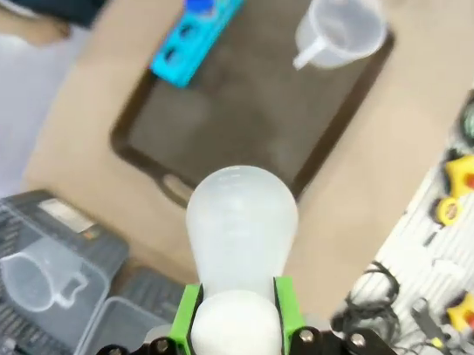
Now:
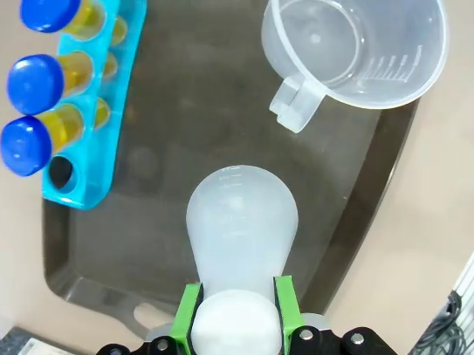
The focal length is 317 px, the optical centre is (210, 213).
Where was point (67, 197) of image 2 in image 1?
[167, 70]
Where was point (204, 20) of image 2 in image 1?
[270, 16]
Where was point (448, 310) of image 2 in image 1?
[387, 294]
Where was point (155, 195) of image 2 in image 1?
[211, 99]
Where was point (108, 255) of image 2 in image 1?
[162, 132]
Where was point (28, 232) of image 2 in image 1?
[105, 105]
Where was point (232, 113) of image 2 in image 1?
[270, 66]
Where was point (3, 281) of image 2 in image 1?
[56, 143]
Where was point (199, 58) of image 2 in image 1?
[261, 34]
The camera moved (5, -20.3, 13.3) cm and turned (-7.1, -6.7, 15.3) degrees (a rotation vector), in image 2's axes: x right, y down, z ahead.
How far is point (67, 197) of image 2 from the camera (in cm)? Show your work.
Match in image 1: (167, 70)
Lens distortion: too large to triangulate
Depth ≈ 22.9 cm
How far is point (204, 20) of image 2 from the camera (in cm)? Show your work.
Match in image 1: (270, 16)
Lens distortion: too large to triangulate
Depth ≈ 21.8 cm
